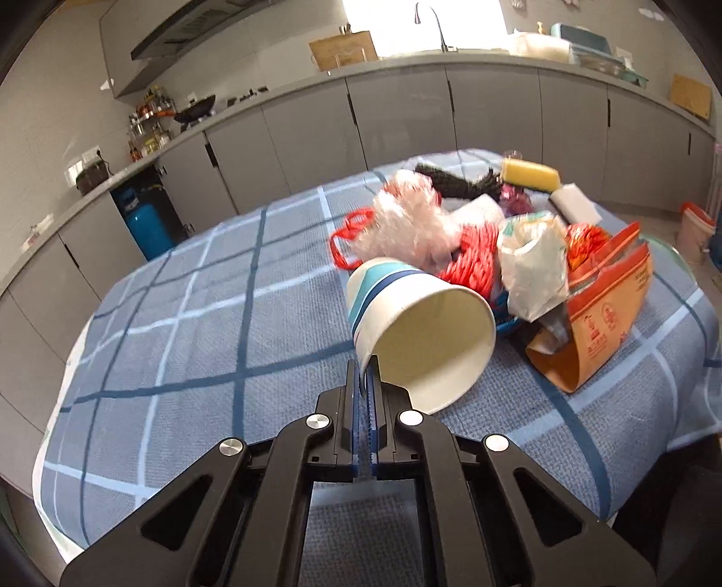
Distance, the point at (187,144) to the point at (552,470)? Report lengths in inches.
71.0 in
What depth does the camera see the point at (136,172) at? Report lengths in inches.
44.9 in
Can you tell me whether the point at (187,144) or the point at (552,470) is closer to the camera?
the point at (552,470)
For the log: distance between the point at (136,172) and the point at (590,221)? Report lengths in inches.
76.4 in
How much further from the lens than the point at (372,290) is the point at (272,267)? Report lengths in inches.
7.1 in
